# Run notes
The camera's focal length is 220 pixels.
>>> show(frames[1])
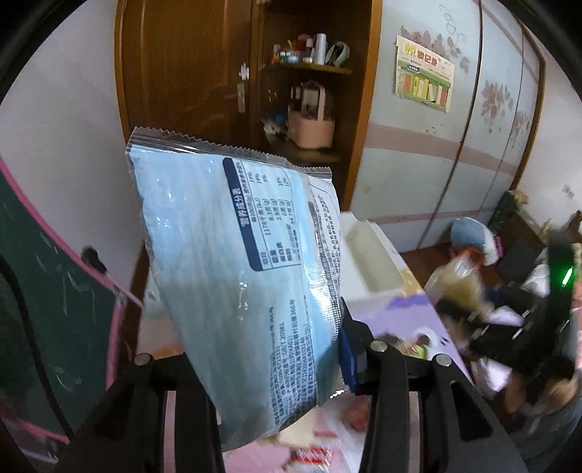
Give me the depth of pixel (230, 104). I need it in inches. Approx. 44.6 in.
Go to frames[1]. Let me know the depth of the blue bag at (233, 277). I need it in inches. Approx. 2.5 in.
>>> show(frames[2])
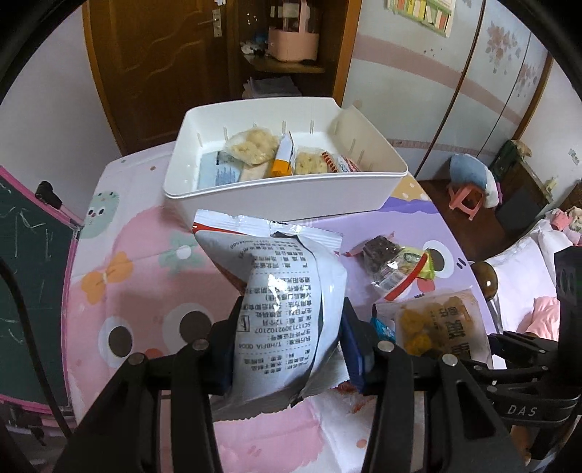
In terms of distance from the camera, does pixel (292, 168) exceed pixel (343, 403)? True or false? True.
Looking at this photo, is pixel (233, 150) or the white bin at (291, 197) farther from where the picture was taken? Pixel (233, 150).
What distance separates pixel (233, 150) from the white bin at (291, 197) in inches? Approx. 5.0 in.
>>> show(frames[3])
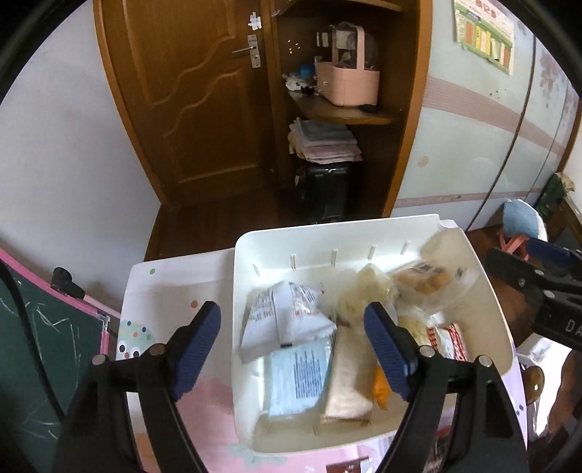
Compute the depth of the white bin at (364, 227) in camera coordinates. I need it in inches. Approx. 10.9 in.
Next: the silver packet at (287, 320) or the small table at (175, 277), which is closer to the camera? The silver packet.
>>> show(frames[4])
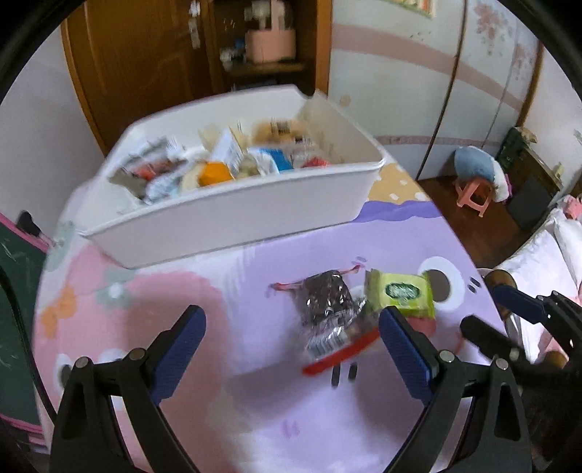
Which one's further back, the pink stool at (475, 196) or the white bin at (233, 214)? The pink stool.
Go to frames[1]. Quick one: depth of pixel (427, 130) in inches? Approx. 33.9 in.
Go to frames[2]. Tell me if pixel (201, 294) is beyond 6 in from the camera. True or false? True.
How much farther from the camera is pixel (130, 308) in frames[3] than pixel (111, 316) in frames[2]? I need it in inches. 3.3 in.
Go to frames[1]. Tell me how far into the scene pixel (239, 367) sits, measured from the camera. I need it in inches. Approx. 2.5 in.
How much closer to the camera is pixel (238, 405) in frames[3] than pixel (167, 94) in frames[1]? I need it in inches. 31.6 in.
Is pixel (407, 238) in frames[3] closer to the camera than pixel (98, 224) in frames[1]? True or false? True.
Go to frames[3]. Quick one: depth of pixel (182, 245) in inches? Approx. 47.7 in.
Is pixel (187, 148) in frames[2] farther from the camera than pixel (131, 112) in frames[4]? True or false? False.
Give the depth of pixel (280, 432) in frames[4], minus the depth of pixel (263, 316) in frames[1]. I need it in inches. 2.6 in.
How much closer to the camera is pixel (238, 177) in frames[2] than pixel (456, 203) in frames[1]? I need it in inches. 39.6 in.
